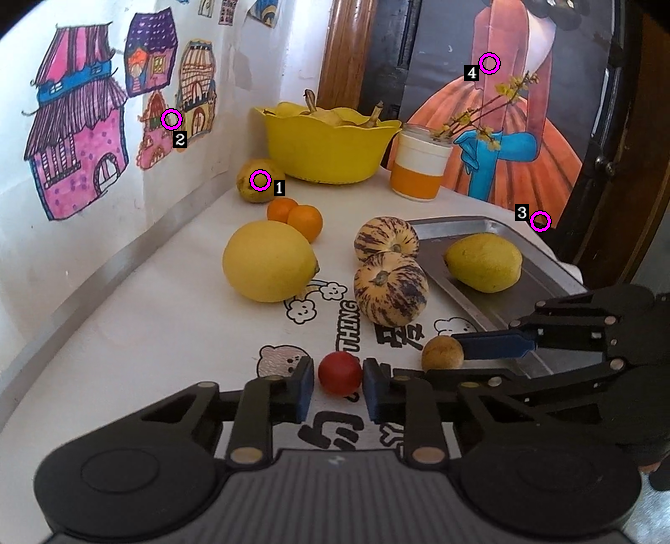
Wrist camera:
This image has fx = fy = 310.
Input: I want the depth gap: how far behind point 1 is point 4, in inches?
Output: Approximately 9.2 inches
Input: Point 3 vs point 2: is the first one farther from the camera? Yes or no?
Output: Yes
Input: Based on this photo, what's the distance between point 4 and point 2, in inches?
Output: Approximately 29.8 inches
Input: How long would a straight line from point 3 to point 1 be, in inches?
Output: Approximately 34.1 inches
